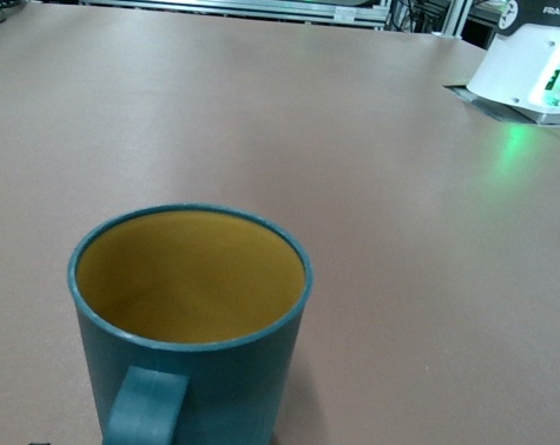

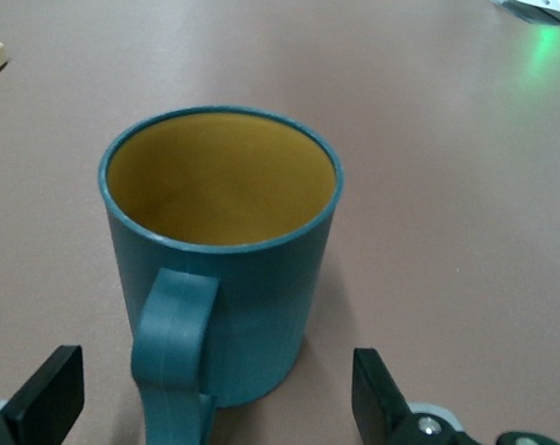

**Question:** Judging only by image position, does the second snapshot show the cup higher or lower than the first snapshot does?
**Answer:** higher

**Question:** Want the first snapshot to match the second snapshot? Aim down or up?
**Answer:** down

